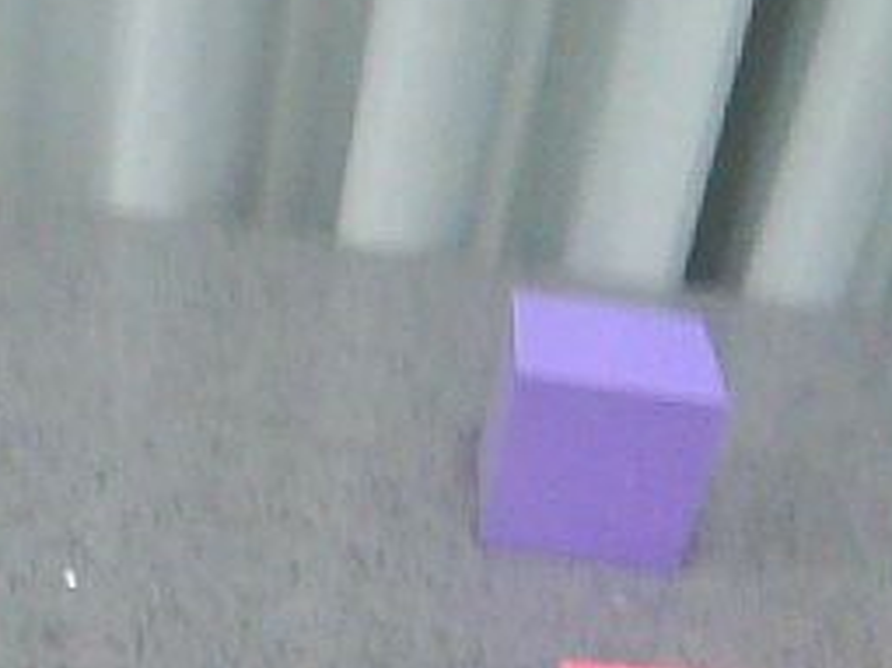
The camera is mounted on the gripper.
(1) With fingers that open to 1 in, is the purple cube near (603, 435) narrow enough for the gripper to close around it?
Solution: no
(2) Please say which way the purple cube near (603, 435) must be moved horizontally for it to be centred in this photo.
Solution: left
